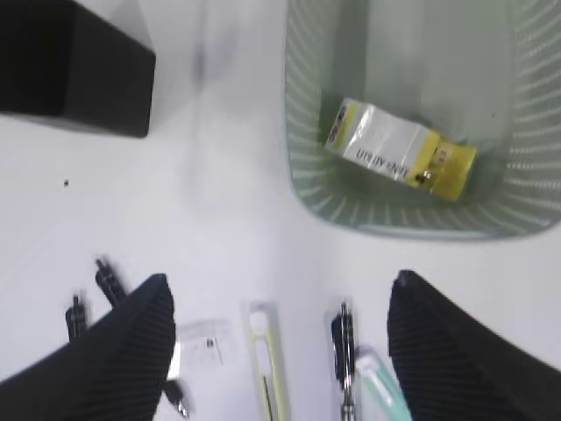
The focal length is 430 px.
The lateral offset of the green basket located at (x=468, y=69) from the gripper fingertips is 137 millimetres to the right.
